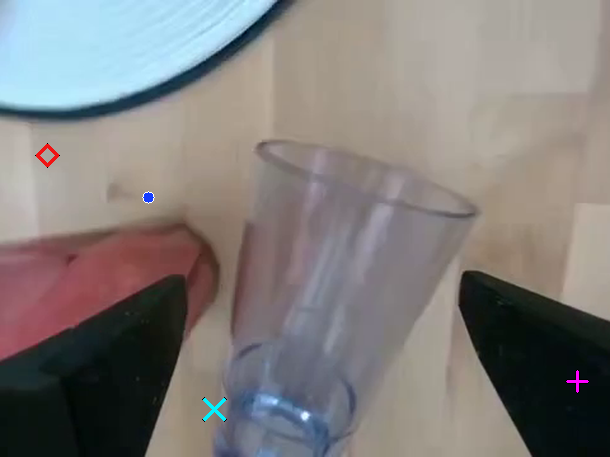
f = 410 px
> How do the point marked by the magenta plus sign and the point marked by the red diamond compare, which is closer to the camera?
point marked by the magenta plus sign
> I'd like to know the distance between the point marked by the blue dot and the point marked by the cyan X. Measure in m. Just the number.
0.131
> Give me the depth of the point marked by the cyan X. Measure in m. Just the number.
0.242
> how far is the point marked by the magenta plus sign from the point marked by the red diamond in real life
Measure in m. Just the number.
0.258
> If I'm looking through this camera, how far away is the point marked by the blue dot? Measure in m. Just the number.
0.223
